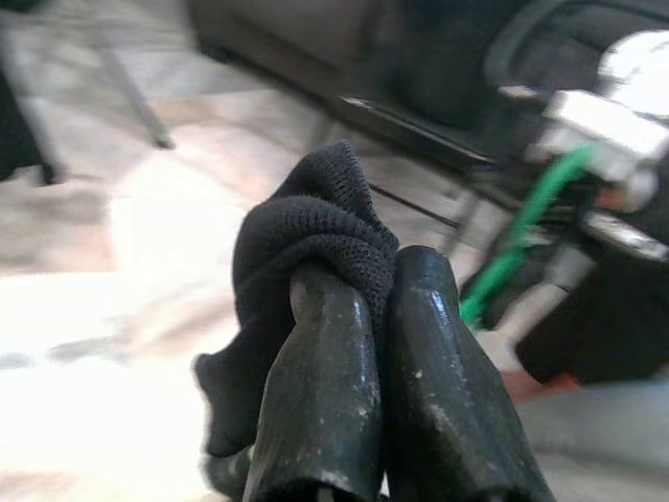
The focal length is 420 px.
Point (393, 405) lies at roughly 6 centimetres from the camera.
Point (401, 373) appears at a camera distance of 6 centimetres.
From the look of it, point (156, 430) is 74 centimetres from the camera.
From the lens, point (350, 252) is about 8 centimetres away.
Measured from the camera, point (84, 232) is 94 centimetres away.
Seen from the camera, point (86, 246) lies at a depth of 92 centimetres.
The camera depth at point (417, 87) is 87 centimetres.
